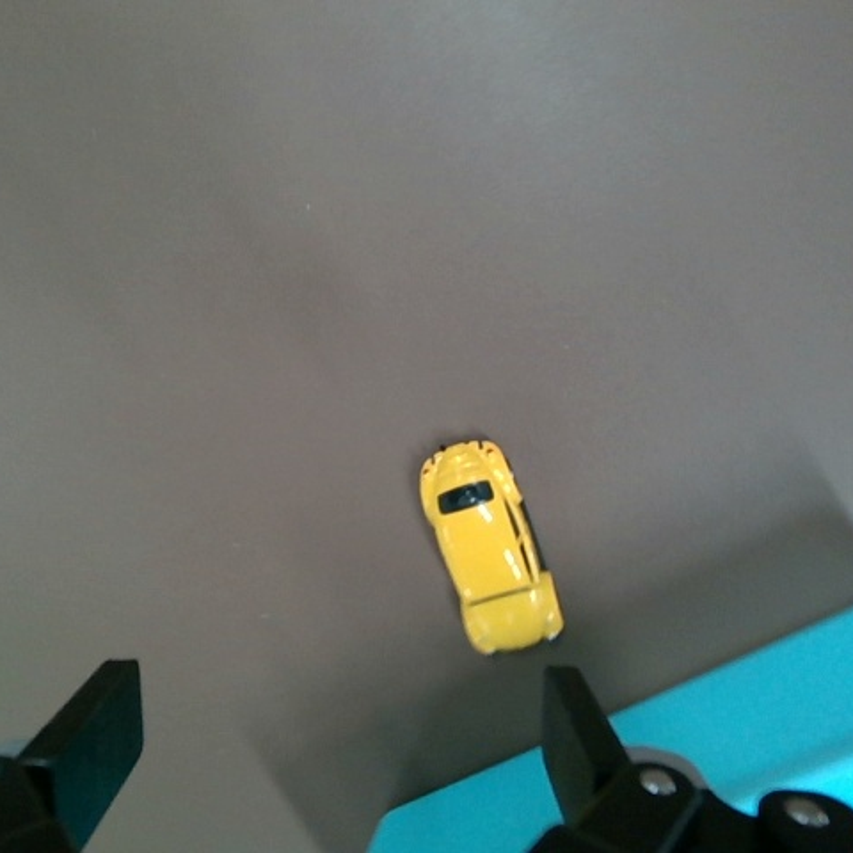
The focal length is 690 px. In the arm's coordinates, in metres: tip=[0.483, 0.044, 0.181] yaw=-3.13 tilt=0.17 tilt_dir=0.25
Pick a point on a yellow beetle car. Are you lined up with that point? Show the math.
Yellow beetle car: pixel (470, 493)
Where the gripper would land: (424, 502)
Gap right in the image: about 0.021 m
Gap up in the image: about 0.007 m
Image right, in the arm's axes = (cos(yaw), sin(yaw)) = (cos(-3.13), sin(-3.13)) = (-1.000, -0.012)
Image up, in the arm's axes = (-sin(yaw), cos(yaw)) = (0.012, -1.000)
Move = gap right * image right + gap up * image up = 0.021 * (-1.000, -0.012) + 0.007 * (0.012, -1.000) = (-0.021, -0.007) m
New position = tip + move = (0.483, 0.044) + (-0.021, -0.007) = (0.462, 0.037) m
Length of the move = sqrt((-0.021)^2 + (-0.007)^2) = 0.022 m
Lined up (within 0.02 m)? 0.022 >= 0.02, so no
